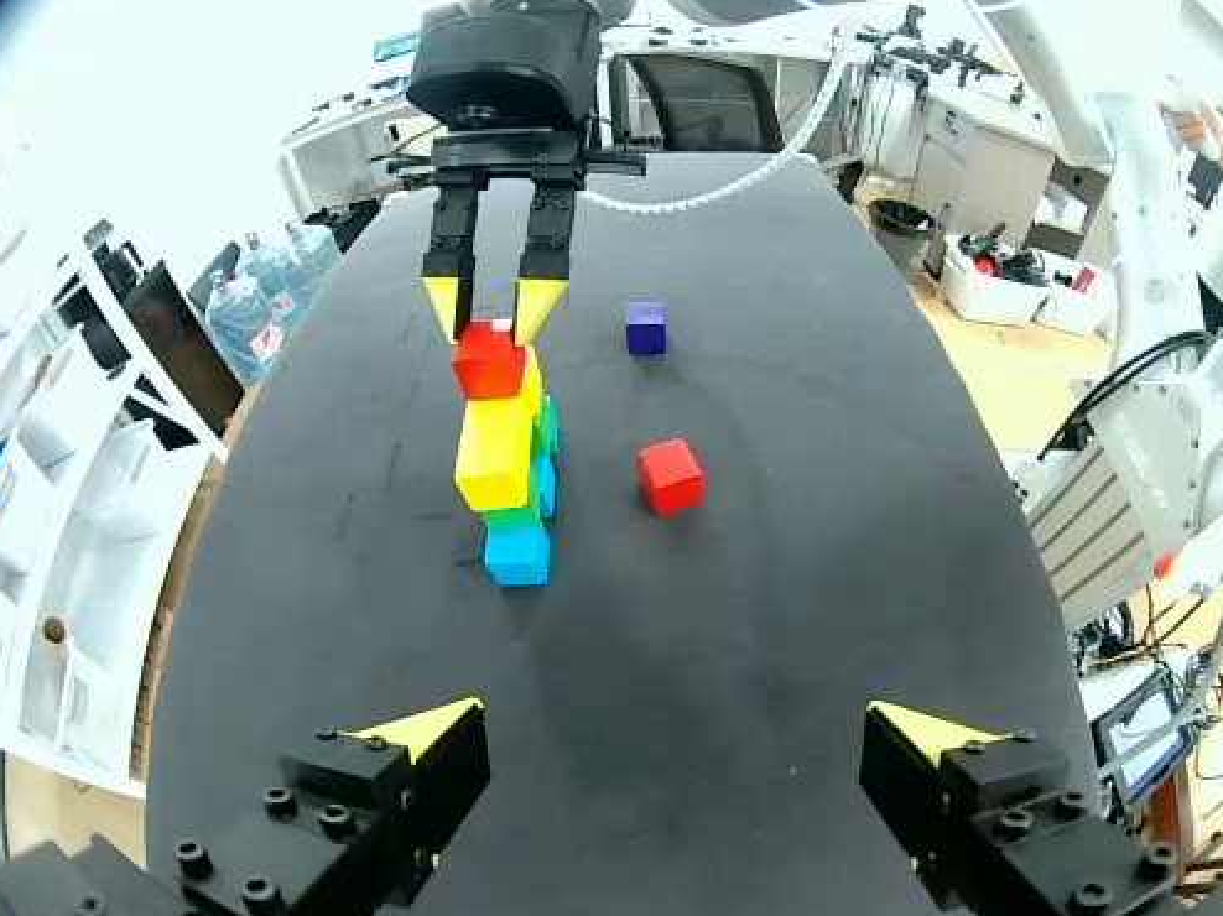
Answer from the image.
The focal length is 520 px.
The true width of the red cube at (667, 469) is 4 centimeters.
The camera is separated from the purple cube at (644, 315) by 39 centimeters.
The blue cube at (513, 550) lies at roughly 28 centimeters from the camera.
